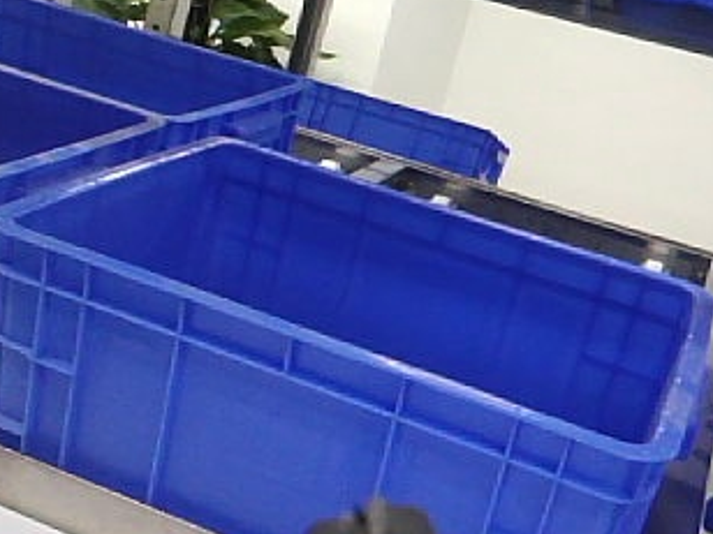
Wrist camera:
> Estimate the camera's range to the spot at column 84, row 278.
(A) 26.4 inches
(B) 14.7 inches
(A)
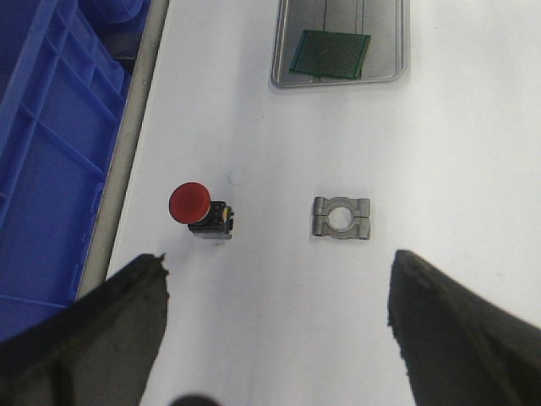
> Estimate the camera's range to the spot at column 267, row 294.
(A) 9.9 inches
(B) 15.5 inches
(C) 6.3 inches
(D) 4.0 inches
(B)
